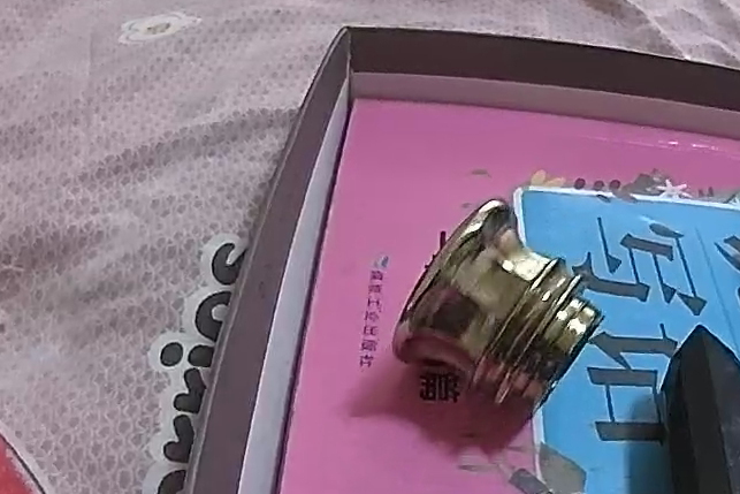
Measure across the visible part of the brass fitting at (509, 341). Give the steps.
Physical span ≈ 3.7 cm
Edges: (431, 260), (553, 386)
Span in pixels = sqrt((553 - 431)^2 + (386 - 260)^2) = 175 px
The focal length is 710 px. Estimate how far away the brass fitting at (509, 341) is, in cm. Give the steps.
Distance from the camera = focal length * physical span / span in pixels = 710 * 3.7 / 175 = 15.0 cm
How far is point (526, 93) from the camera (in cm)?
25.2
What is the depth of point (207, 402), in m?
0.126
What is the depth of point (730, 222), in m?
0.227
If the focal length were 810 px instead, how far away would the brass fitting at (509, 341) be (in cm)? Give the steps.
Distance from the camera = focal length * physical span / span in pixels = 810 * 3.7 / 175 = 17.1 cm
